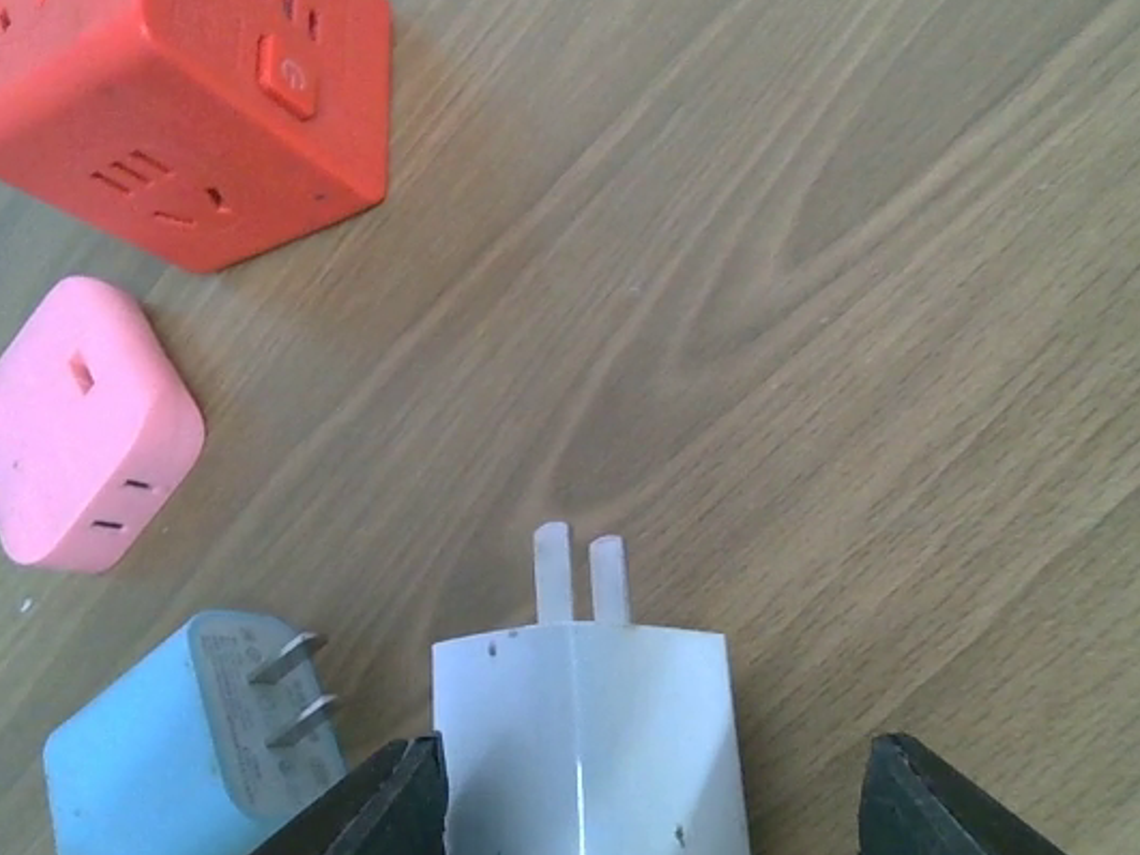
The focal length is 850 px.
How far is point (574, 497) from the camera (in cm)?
14.9
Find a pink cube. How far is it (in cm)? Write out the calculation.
Location: (84, 424)
Opposite edges: (0, 539), (154, 334)
Apparent size = sqrt((154 - 0)^2 + (539 - 334)^2) = 256 px
Real size ≈ 6.0 cm
Distance = focal length * real size / apparent size = 850 * 6.0 / 256 = 19.9 cm
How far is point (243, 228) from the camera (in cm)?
18.9
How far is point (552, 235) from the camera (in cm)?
16.5
